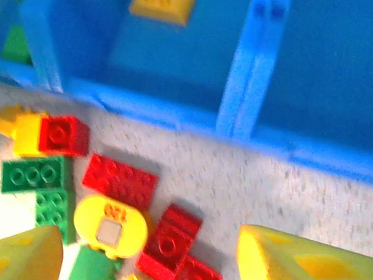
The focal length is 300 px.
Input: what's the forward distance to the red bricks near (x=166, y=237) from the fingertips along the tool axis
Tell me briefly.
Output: 10.8 centimetres or so.
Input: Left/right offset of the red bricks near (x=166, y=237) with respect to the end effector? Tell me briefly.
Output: Just about 1.6 centimetres right.
